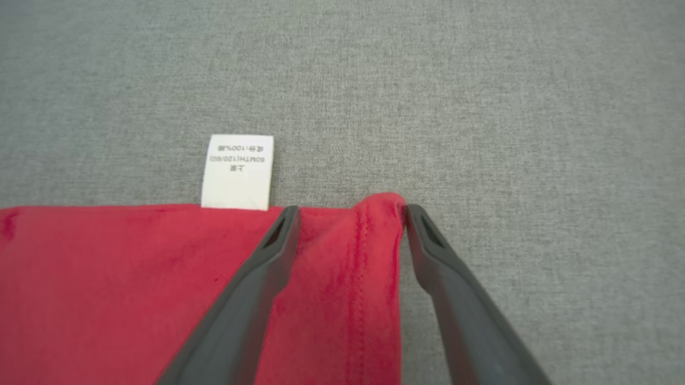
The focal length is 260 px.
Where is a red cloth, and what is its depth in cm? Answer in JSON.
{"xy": [118, 271], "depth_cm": 10.2}
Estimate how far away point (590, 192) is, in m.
0.116
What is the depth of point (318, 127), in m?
0.123
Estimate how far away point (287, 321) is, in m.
0.096
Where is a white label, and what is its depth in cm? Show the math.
Pixel: (236, 182)
Edge pixels: (235, 208), (239, 135)
Size in pixels = √((239 − 235)² + (208 − 135)²) = 73 px
Actual size ≈ 3.1 cm
Depth = focal length × actual size ÷ size in pixels = 260 × 3.1 ÷ 73 = 11.0 cm
